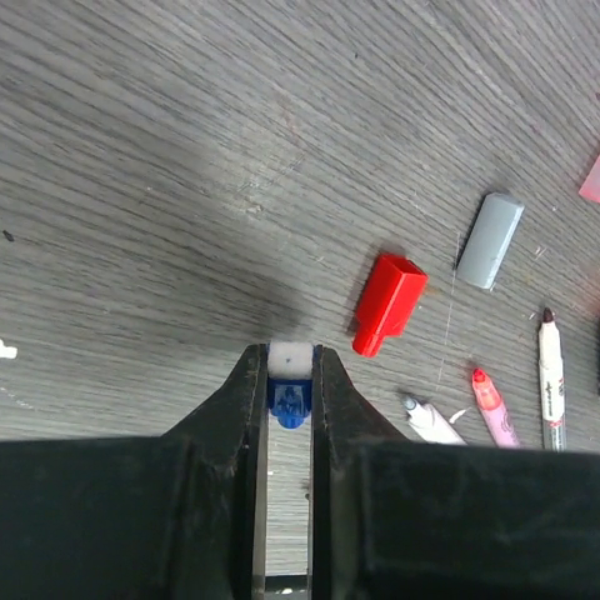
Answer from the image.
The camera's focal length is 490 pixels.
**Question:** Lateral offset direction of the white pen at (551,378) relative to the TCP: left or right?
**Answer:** right

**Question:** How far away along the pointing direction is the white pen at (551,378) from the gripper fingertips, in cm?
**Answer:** 4

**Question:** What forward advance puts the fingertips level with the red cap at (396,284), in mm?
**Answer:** 17

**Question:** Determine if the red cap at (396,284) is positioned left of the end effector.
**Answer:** no

